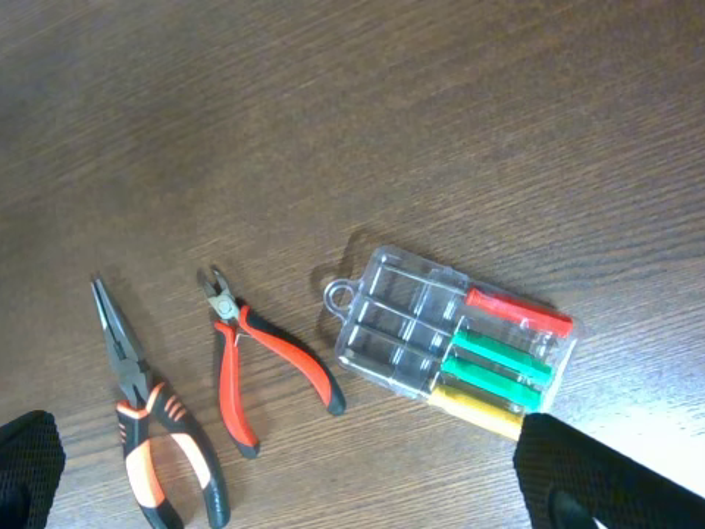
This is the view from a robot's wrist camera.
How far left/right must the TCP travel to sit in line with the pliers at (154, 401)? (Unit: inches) Probably 3.1 in left.
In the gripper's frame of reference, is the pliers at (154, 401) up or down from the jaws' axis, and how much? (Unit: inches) Move 4.8 in down.
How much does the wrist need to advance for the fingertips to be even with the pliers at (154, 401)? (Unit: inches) Close to 6.0 in.
